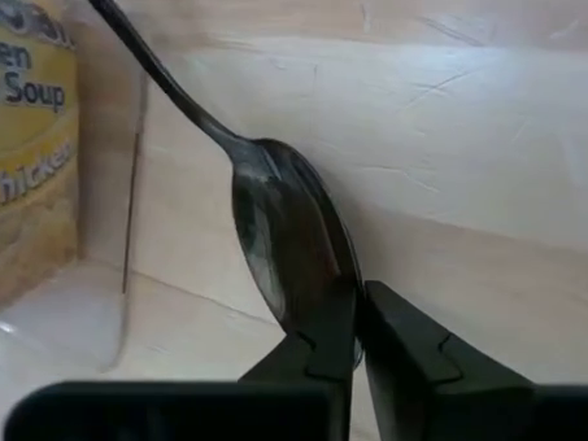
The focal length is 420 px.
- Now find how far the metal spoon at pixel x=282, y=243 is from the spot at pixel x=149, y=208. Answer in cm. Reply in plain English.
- Best guess: 6.4 cm.
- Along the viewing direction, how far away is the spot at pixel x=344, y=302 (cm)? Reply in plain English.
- Around 8.6 cm.
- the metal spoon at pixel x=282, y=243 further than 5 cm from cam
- Yes
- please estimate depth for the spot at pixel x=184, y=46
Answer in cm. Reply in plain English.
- The spot at pixel x=184, y=46 sits about 14.1 cm away.
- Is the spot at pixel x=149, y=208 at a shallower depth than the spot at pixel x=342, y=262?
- No
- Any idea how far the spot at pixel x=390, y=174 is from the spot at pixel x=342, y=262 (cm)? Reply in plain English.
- Straight line: 2.7 cm.
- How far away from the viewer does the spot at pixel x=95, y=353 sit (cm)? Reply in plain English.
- Close to 18.2 cm.
